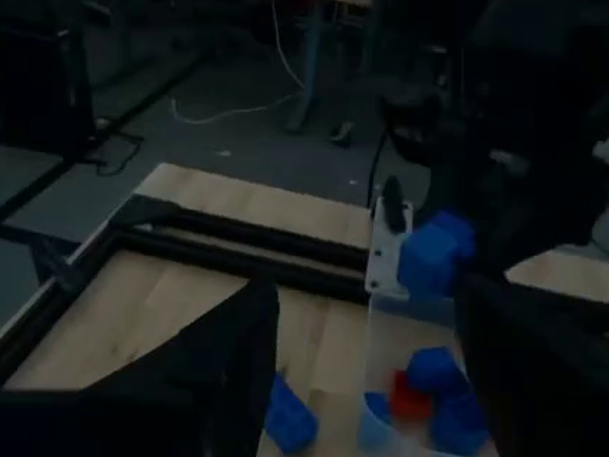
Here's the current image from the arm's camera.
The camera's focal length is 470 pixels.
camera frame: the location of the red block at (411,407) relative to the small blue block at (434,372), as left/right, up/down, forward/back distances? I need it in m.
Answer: left 0.018 / down 0.033 / forward 0.009
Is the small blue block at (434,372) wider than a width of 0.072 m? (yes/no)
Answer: No
